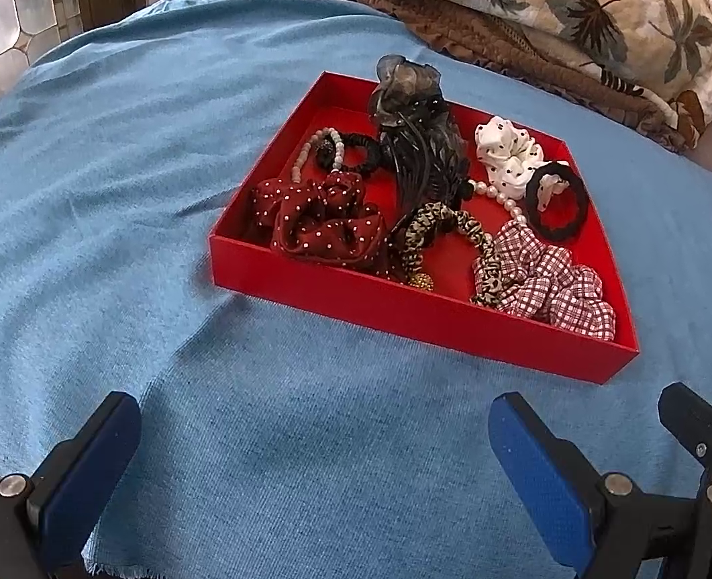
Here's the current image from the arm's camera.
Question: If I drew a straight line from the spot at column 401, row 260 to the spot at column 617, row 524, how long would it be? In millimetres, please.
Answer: 179mm

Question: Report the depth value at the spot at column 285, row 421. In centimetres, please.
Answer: 16.9cm

